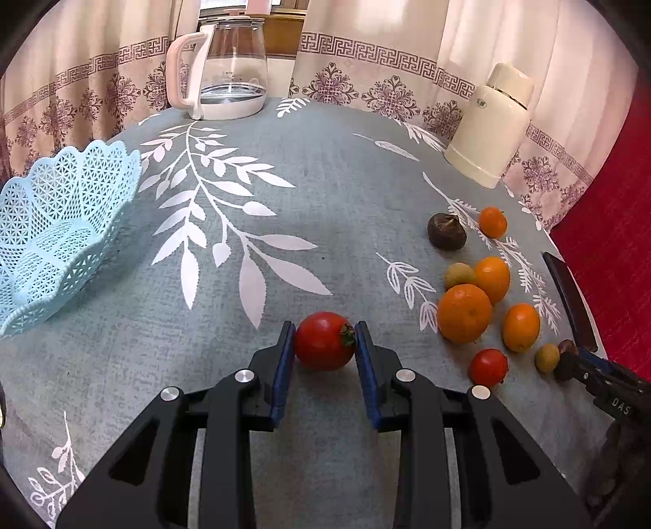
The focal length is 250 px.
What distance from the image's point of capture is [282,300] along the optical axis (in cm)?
15.1

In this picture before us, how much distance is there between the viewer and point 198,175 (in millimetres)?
218

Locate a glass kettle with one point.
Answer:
(228, 65)

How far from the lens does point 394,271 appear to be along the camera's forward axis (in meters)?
0.186

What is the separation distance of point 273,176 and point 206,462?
0.795 ft

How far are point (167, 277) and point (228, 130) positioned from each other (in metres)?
0.259

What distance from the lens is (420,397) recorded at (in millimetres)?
64

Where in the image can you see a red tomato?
(324, 342)

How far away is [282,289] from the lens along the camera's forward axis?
0.157 meters

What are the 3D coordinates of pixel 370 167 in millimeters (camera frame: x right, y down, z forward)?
(59, -125, 292)

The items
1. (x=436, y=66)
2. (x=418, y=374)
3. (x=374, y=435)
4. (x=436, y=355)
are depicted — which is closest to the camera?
(x=418, y=374)

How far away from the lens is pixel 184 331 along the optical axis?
4.79 inches

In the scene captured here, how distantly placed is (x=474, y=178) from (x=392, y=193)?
0.247 m

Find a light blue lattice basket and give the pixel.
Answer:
(53,228)

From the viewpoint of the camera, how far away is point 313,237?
0.631 ft

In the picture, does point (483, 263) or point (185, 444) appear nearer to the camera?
point (185, 444)

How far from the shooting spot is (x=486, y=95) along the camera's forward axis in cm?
28.6

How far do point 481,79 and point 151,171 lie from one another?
732 mm

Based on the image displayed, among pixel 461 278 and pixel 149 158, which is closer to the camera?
pixel 461 278

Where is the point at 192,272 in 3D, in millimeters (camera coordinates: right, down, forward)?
(-86, 4, 148)
